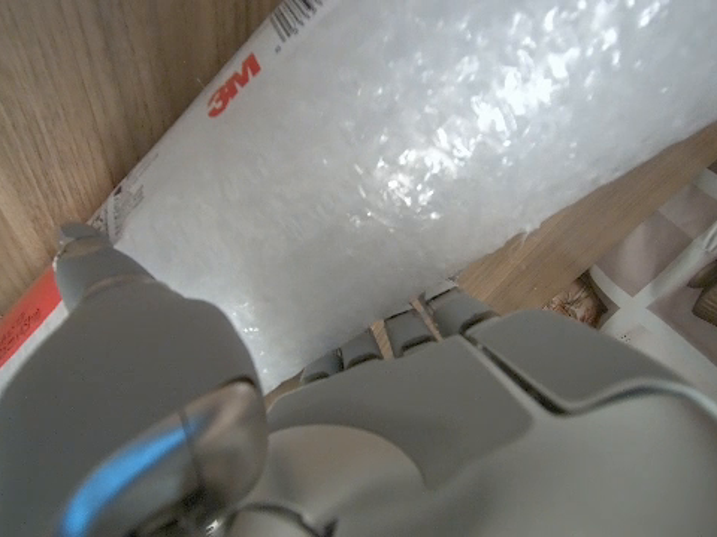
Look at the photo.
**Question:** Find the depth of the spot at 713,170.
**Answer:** Somewhere near 16.4 inches.

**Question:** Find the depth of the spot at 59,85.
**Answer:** Somewhere near 5.1 inches.

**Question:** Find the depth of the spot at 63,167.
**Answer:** Somewhere near 6.0 inches.

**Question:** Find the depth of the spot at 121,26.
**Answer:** Somewhere near 5.0 inches.

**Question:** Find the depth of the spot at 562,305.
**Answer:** Somewhere near 22.8 inches.

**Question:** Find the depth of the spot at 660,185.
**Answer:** Somewhere near 16.3 inches.

